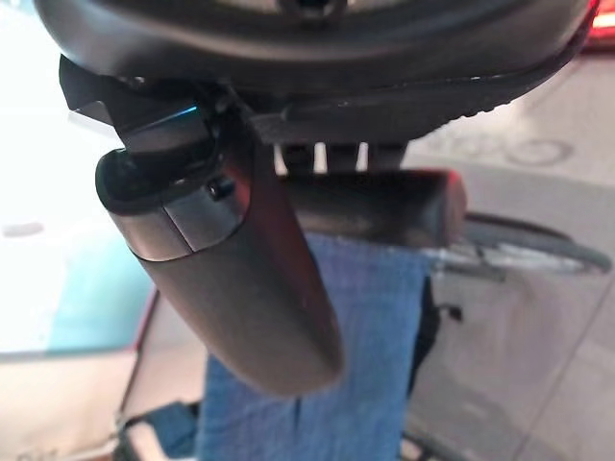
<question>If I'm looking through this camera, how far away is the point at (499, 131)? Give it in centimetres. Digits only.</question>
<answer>68.4</answer>
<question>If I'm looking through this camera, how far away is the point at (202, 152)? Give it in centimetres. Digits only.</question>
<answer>6.6</answer>
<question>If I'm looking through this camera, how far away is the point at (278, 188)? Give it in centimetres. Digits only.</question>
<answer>8.1</answer>
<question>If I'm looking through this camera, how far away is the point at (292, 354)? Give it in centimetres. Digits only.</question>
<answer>10.0</answer>
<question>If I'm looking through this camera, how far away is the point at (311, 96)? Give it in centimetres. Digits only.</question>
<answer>6.3</answer>
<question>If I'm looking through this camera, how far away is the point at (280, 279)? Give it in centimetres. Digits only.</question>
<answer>8.2</answer>
